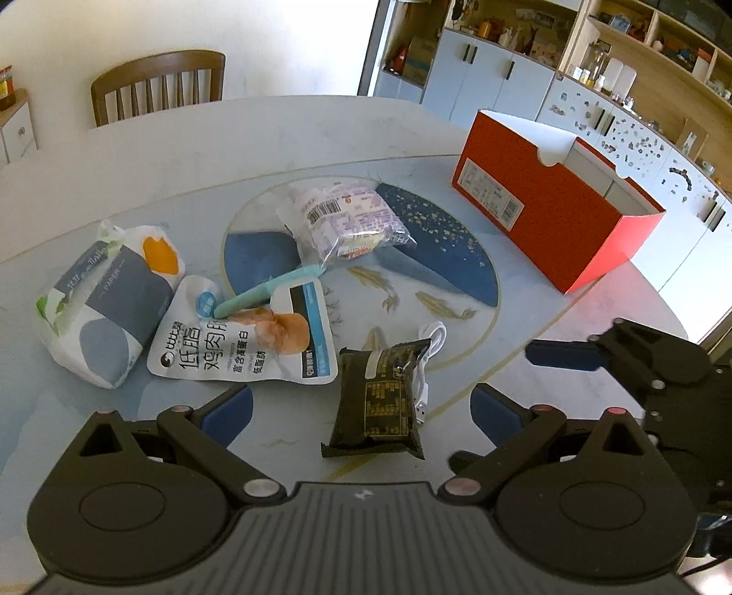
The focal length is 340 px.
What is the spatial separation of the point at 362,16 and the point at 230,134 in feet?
3.58

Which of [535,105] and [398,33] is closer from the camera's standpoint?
[535,105]

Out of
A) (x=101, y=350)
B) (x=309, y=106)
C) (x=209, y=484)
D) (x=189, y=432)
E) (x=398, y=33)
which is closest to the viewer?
(x=209, y=484)

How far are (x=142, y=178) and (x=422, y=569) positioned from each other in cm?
41.1

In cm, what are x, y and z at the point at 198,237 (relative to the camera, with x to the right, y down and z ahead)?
(-13.9, -5.7, 26.4)

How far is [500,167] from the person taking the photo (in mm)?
343

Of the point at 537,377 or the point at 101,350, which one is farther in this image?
the point at 537,377

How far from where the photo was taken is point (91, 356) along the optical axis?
0.14m

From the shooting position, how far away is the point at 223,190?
31.4cm

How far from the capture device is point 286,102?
52.5cm

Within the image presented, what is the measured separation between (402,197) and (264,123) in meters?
0.25

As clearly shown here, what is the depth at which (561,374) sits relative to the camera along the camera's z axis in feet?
0.80

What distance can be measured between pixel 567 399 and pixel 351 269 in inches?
8.05

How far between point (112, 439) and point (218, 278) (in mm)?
182

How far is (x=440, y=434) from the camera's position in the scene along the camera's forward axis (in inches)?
7.68

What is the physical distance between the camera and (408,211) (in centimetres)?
35.1

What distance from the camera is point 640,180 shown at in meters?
1.32

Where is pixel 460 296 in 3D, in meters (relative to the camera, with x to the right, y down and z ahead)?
(0.082, -0.007, 0.279)

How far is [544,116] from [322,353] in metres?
2.22

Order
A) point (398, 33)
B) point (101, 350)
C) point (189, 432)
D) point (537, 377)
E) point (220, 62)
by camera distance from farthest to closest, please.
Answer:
point (398, 33)
point (220, 62)
point (537, 377)
point (101, 350)
point (189, 432)

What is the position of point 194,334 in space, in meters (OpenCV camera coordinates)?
(-0.101, 0.018, 0.187)

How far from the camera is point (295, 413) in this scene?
0.19 meters

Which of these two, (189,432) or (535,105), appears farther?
(535,105)
